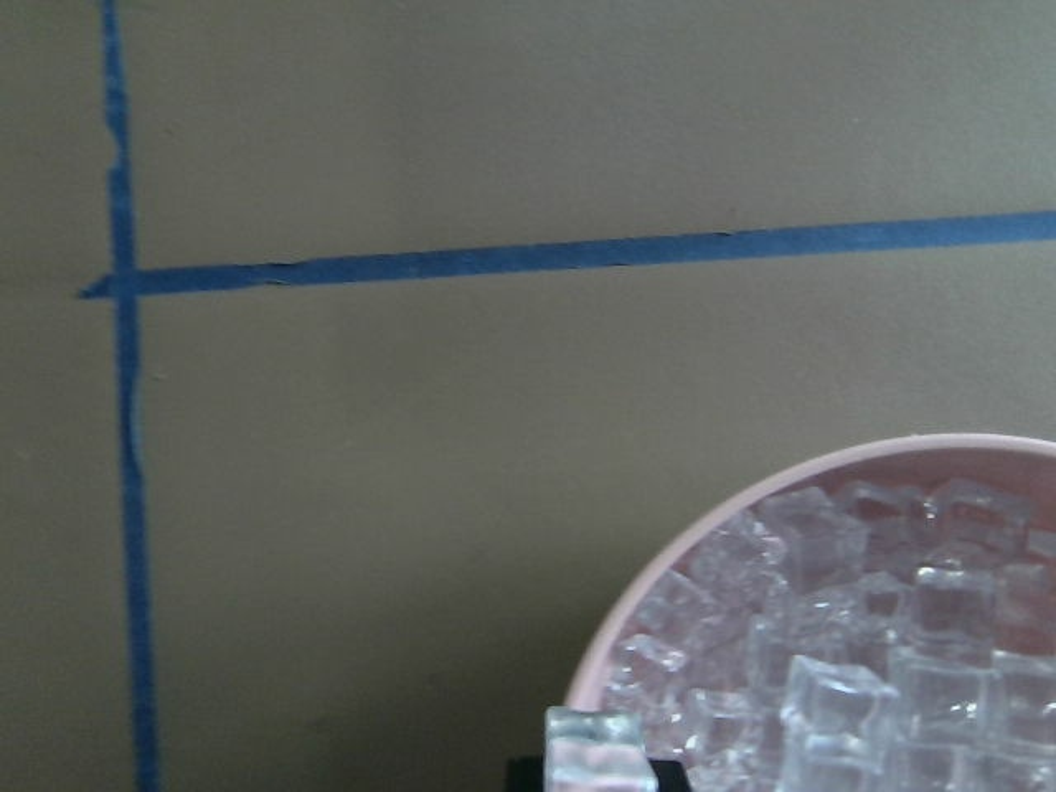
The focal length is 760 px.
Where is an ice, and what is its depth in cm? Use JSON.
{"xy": [596, 751], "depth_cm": 14.3}
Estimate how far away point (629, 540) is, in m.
0.281
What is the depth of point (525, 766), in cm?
15.1
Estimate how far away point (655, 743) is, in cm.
22.9
